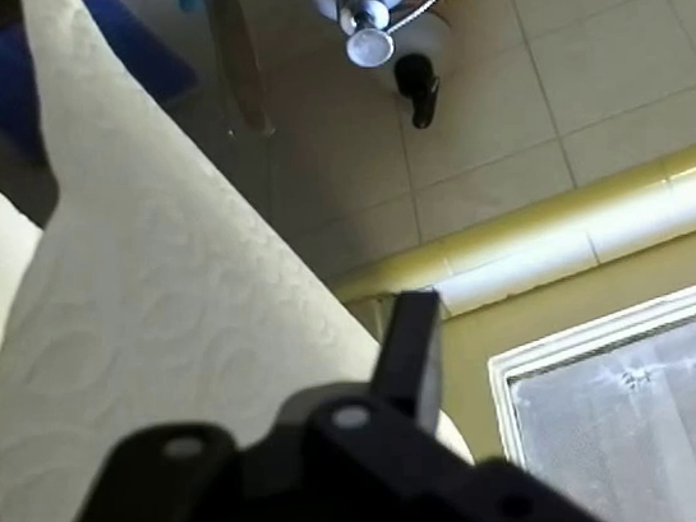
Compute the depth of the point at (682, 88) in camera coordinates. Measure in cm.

The depth is 59.4 cm.

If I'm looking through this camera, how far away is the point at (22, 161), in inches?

Roughly 33.8 in.

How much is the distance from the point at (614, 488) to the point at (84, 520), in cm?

Estimated: 58.1 cm.

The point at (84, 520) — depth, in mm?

It's 103 mm away.

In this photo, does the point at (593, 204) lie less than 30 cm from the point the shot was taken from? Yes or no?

No

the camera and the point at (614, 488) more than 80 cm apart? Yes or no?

No

